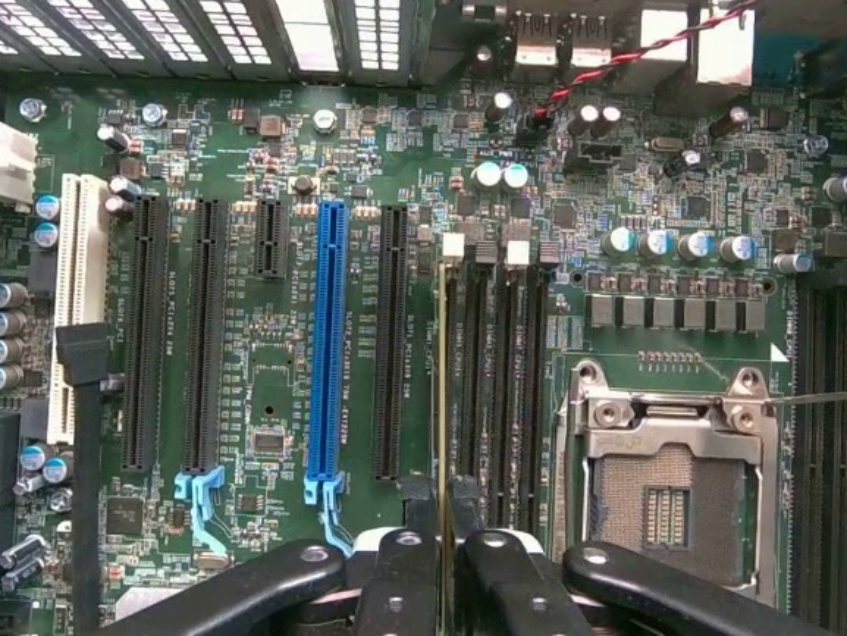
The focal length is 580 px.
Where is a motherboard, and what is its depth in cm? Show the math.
Pixel: (358, 290)
Opposite edges: (3, 358), (795, 361)
Size in pixels = sqrt((795 - 3)**2 + (361 - 358)**2) = 792 px
True size ~ 26.9 cm
Distance from the camera = focal length * true size / size in pixels = 580 * 26.9 / 792 = 19.7 cm
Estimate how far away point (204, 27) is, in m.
0.164
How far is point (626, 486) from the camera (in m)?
0.193
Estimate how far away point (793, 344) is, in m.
0.198
